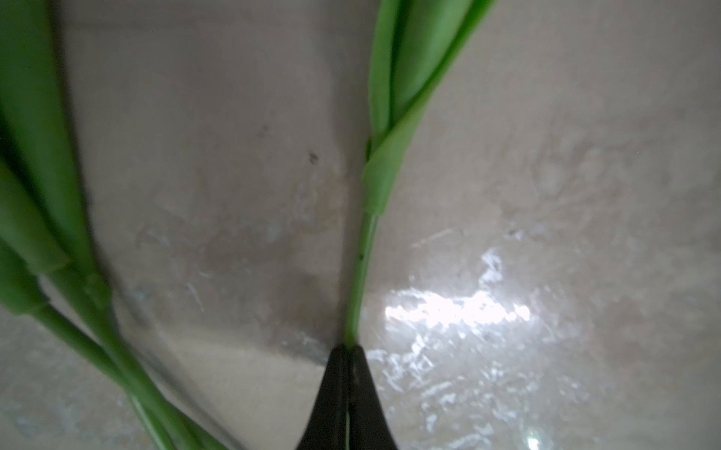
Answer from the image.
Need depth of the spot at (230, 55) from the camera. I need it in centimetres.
Looks like 6.7 cm.
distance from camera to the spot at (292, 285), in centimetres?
About 8.8 cm.
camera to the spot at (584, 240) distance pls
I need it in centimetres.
Close to 7.9 cm.
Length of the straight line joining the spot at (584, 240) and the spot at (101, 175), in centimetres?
It's about 15.2 cm.
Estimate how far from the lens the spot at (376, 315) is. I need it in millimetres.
The camera is 90 mm from the spot at (376, 315).
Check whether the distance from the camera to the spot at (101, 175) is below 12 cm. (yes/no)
yes
